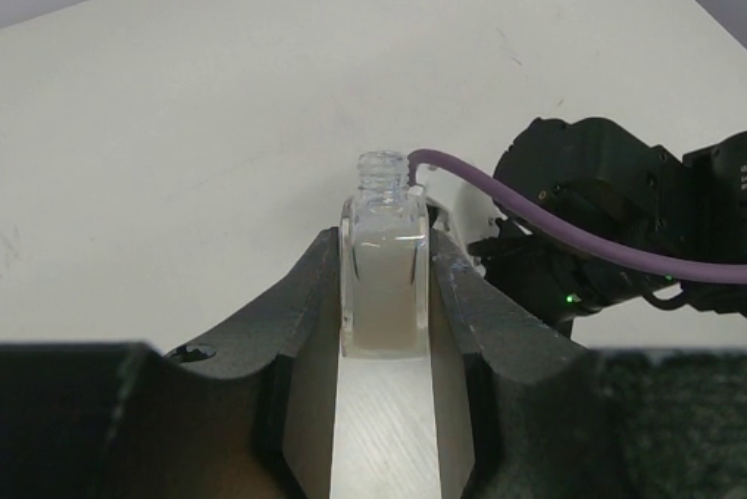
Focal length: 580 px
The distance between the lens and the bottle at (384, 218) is 12.9 cm.
